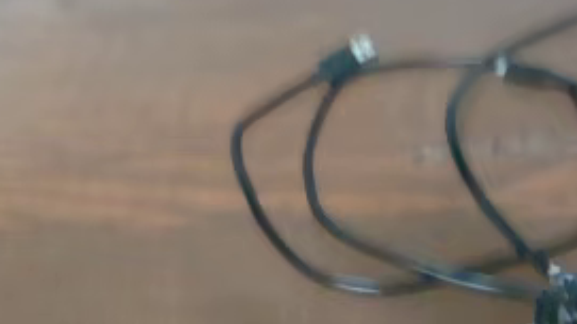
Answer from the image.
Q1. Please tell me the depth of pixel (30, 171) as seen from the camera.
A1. 385 millimetres.

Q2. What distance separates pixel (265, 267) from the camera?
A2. 322 millimetres.

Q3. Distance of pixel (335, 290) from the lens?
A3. 310 millimetres.

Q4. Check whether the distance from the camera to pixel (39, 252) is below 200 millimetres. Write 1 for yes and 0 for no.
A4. 0

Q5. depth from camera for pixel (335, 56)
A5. 428 millimetres.

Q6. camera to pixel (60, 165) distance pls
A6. 385 millimetres.

